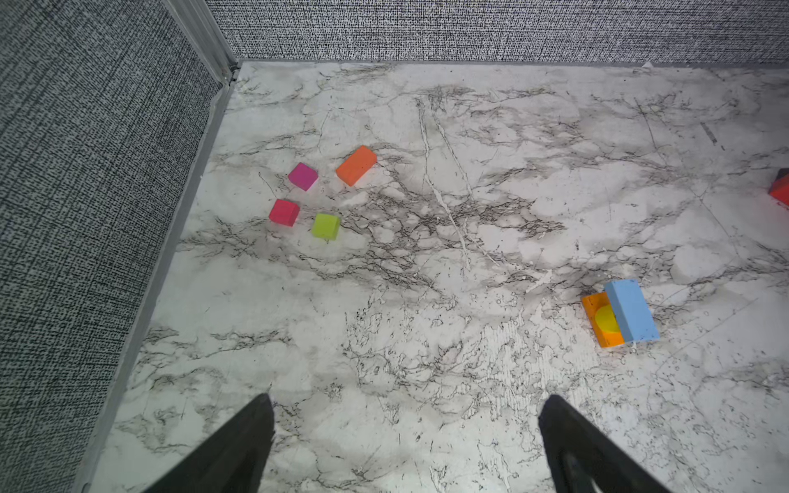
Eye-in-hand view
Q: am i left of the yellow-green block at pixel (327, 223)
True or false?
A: false
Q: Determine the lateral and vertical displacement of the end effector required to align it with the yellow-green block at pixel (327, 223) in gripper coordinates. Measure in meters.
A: left by 0.104, down by 0.048
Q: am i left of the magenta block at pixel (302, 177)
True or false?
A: false
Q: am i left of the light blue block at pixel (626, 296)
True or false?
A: true
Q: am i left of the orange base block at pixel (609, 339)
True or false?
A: true
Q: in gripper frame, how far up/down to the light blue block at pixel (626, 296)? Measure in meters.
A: down by 0.083
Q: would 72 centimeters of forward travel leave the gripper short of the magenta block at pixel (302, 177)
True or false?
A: false
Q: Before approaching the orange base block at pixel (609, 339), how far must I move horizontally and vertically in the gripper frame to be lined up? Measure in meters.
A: right by 0.240, down by 0.141
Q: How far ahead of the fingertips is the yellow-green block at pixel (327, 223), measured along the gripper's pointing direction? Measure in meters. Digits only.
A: 0.297
